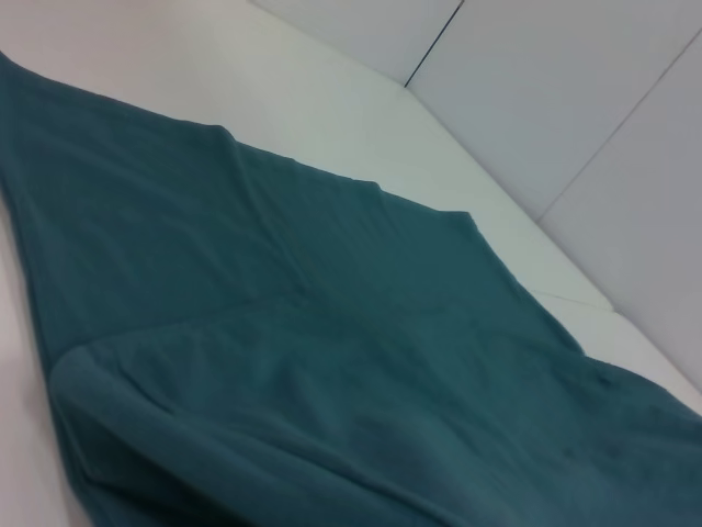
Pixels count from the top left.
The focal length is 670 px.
Find the depth of the spot at (276, 388). No need to be exact.
Answer: about 13 inches
What's the depth of the spot at (328, 260) in this frame? No need to be exact.
Answer: about 19 inches
Find the depth of the spot at (124, 66). No need to be exact.
Answer: about 21 inches
Compute the norm of the vector from the spot at (505, 152) to the spot at (124, 66). No need to be exact.
Answer: about 27 inches
